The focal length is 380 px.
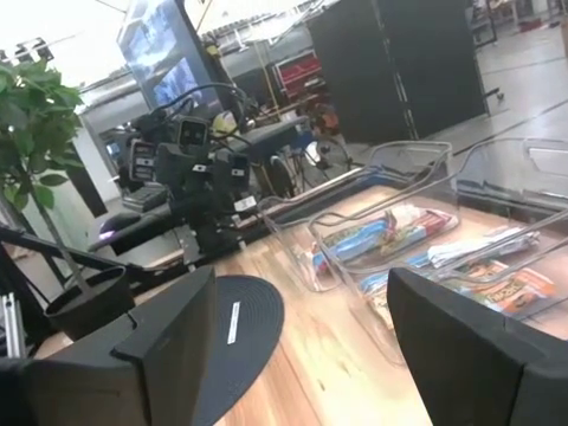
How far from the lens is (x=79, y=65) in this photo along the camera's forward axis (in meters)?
3.736

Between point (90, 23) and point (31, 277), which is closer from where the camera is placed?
point (31, 277)

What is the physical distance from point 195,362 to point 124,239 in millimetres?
1117

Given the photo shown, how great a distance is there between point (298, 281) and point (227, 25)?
4313 mm

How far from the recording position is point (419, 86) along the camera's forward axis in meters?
4.082

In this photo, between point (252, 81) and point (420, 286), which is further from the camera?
point (252, 81)

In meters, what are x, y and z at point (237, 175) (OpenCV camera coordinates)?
(-0.079, -0.062, 0.639)

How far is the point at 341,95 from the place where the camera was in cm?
471.8

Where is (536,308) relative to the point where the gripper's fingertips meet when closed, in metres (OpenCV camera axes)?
(0.210, 0.062, 0.226)

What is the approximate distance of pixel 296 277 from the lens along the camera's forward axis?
0.561m

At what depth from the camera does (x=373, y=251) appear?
20.37 inches

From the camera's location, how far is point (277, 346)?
425 millimetres

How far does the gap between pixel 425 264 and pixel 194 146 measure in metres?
0.388

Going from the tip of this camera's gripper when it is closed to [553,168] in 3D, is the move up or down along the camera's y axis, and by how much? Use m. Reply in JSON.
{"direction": "up", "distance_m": 0.066}

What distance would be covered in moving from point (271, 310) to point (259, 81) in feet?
14.005

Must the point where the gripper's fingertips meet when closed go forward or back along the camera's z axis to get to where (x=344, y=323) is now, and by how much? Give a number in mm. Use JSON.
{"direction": "forward", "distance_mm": 311}

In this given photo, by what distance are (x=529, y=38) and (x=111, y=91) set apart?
4.706m

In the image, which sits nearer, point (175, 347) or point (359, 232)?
point (175, 347)

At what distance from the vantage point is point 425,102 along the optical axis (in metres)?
4.141

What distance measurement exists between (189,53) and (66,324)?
78.7 cm

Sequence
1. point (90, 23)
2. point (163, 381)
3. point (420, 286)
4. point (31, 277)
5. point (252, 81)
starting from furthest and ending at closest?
point (252, 81) > point (90, 23) > point (31, 277) > point (420, 286) > point (163, 381)

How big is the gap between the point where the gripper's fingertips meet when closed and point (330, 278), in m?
0.418

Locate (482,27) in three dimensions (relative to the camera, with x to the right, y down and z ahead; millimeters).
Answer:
(2265, -2123, 4478)

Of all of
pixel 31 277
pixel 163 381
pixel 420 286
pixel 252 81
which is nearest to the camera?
pixel 163 381

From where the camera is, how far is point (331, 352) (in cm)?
38.5

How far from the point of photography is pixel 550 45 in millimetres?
4552

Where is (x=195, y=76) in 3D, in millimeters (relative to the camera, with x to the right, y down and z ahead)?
(-248, -382, 1063)
